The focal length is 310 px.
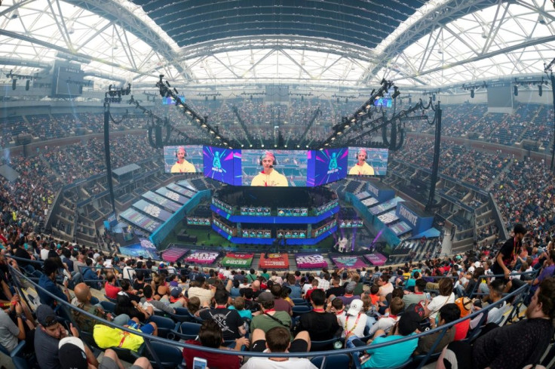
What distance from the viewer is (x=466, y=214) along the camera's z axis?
1126 inches

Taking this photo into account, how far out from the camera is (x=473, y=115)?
150ft

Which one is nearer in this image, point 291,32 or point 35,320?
point 35,320

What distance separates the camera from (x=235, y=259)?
900 inches

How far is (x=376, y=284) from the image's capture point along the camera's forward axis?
27.2 ft

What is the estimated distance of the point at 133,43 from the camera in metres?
37.1

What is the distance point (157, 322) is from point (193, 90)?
55.5m

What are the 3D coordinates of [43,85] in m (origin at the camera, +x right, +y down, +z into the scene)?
(-25.53, -10.77, 33.97)

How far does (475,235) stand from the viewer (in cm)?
2395

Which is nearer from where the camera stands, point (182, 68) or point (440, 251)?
point (440, 251)

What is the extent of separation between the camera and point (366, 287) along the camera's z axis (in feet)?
34.0

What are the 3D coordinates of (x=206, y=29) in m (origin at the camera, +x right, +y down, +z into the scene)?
(-7.96, -17.46, 35.19)

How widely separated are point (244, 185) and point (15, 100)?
24.5m

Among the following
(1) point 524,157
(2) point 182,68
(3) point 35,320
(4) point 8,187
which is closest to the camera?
(3) point 35,320

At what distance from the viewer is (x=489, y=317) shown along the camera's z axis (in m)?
4.79

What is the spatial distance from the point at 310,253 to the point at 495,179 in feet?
65.5

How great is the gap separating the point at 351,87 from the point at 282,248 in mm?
36566

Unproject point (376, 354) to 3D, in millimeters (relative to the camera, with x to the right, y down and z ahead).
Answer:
(1225, 2095, 3848)

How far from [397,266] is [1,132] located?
33.6 m

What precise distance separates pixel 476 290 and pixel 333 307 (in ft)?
13.2

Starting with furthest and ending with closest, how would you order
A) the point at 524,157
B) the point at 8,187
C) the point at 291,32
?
the point at 291,32, the point at 524,157, the point at 8,187

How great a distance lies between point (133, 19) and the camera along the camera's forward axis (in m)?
29.9

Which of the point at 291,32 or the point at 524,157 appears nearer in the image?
the point at 524,157
